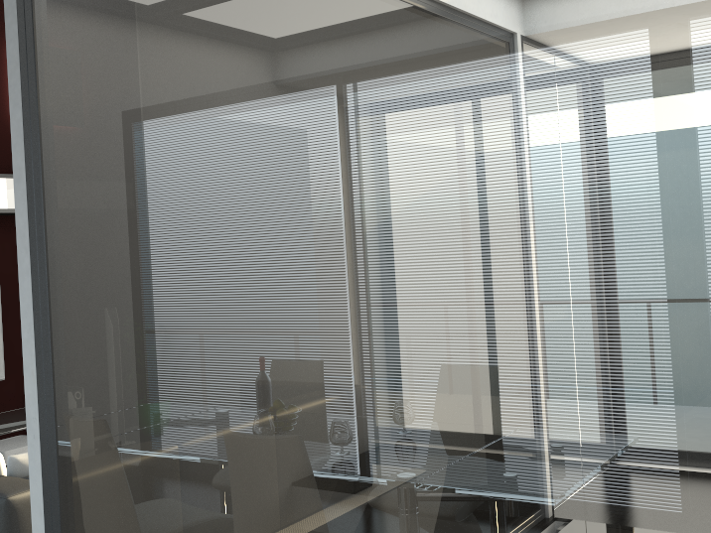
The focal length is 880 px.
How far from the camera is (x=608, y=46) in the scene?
1377mm

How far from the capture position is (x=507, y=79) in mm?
1468

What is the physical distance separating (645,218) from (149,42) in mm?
1135

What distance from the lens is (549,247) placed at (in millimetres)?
1447

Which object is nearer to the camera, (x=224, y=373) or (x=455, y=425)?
(x=455, y=425)

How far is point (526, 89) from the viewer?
145 centimetres

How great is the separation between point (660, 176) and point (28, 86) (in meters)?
1.53

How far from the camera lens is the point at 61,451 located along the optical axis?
2143mm

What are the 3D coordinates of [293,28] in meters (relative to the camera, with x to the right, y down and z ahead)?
(-0.12, -0.47, 1.70)

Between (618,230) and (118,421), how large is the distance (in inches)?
48.0

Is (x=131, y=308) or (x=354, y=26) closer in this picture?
(x=354, y=26)

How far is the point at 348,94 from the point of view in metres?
1.64

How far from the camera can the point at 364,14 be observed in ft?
5.28

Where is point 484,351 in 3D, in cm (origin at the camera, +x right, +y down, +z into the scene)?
(22, 15, 152)

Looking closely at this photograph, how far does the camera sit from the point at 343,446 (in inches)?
66.5

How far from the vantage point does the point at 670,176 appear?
4.39 ft

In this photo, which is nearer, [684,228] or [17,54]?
[684,228]

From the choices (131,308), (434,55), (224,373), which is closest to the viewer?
(434,55)

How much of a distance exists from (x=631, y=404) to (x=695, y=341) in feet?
0.46

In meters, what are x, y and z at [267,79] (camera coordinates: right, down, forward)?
(-0.18, -0.37, 1.74)

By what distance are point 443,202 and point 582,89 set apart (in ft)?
0.99

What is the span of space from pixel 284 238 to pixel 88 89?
0.67 metres

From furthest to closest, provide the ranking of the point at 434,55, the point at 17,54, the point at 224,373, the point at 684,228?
the point at 17,54 → the point at 224,373 → the point at 434,55 → the point at 684,228
